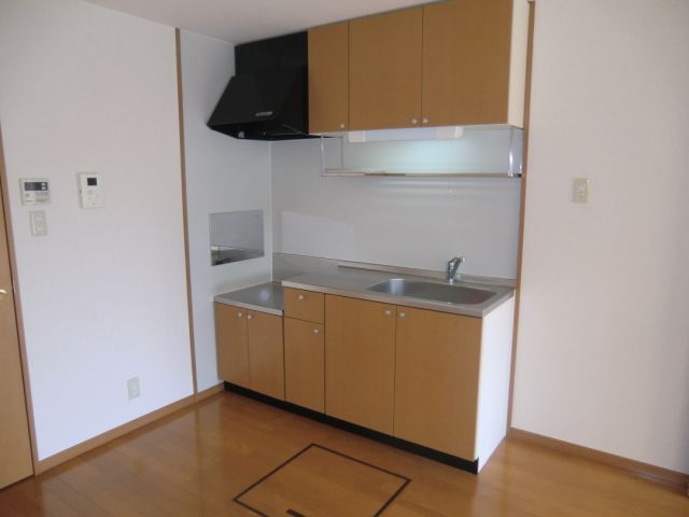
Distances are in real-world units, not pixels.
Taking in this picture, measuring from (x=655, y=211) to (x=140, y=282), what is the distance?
9.10 feet

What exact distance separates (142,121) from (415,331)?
6.38ft

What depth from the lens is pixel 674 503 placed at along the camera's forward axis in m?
2.30

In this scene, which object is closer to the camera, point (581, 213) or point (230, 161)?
point (581, 213)

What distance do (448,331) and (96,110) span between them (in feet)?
7.12

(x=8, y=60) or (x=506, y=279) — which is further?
(x=506, y=279)

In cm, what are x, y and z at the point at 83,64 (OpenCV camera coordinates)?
(-134, -100, 255)

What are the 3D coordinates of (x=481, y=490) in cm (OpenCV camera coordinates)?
(67, 113, 242)

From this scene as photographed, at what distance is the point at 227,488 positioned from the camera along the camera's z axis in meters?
2.42

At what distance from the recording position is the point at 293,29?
301 cm

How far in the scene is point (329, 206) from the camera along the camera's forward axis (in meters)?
3.50

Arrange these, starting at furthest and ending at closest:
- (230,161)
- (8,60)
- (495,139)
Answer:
(230,161)
(495,139)
(8,60)

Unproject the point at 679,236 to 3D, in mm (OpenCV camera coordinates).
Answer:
(1560, -103, 2305)

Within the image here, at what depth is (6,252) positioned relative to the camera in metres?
2.34

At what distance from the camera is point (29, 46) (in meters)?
2.33

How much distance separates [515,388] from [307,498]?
4.31 ft

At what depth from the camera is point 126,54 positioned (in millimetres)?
2732

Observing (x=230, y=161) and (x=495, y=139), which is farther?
(x=230, y=161)

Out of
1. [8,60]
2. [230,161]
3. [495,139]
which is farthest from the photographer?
[230,161]

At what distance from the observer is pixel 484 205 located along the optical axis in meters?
2.84

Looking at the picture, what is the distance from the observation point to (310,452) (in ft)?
8.99

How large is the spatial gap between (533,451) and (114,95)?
9.92 ft

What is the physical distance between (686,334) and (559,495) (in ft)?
3.19
